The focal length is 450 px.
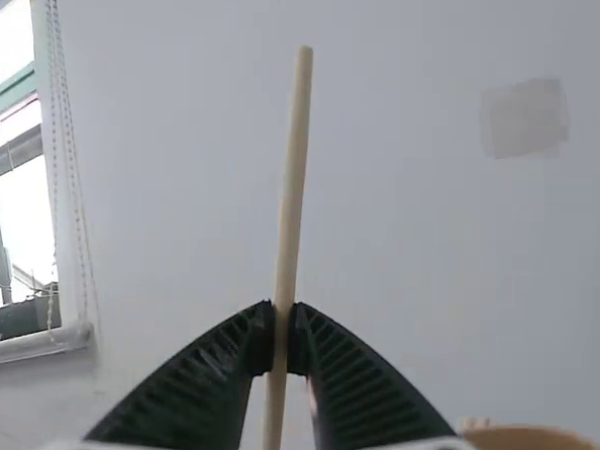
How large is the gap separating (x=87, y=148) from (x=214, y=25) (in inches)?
9.79

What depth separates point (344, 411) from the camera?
86mm

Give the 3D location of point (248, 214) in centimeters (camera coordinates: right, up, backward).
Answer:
(-5.8, 1.1, -51.8)

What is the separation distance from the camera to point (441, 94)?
1.370ft

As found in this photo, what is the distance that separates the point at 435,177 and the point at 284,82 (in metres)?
0.19

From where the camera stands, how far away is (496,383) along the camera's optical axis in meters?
0.40

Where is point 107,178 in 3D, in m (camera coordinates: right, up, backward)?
(-0.255, 0.062, -0.614)

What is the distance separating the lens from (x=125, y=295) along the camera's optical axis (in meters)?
0.60

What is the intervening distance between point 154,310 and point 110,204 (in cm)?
15.3

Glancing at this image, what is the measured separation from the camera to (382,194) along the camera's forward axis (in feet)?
1.46

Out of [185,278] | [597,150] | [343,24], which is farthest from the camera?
[185,278]

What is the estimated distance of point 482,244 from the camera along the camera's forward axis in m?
0.40

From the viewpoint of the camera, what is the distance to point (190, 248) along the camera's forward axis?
0.56 m

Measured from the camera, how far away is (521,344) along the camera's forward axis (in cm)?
39.1

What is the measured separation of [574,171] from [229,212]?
0.35 m

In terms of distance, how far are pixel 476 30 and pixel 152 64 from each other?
0.38m

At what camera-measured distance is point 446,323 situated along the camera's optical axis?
421mm

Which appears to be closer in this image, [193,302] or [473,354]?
[473,354]

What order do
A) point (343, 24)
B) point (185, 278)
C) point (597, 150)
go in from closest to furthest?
1. point (597, 150)
2. point (343, 24)
3. point (185, 278)

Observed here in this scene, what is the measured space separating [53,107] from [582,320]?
687mm

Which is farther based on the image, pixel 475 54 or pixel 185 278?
pixel 185 278

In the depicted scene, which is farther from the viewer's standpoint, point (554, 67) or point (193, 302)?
point (193, 302)

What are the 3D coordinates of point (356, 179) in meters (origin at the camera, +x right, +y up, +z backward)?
(0.057, 0.046, -0.457)
